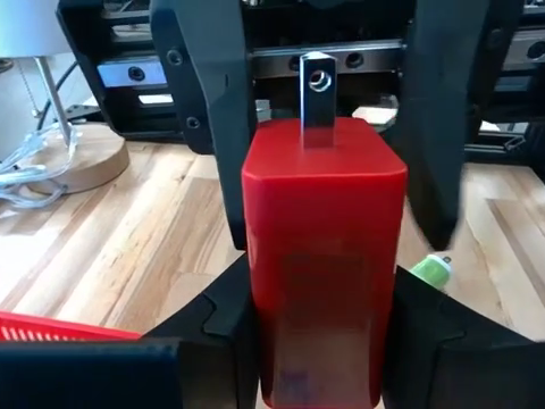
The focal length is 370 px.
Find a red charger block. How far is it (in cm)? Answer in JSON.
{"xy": [323, 192], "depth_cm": 6.1}
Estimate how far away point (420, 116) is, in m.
0.092
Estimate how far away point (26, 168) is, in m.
0.453
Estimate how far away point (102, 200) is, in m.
0.475
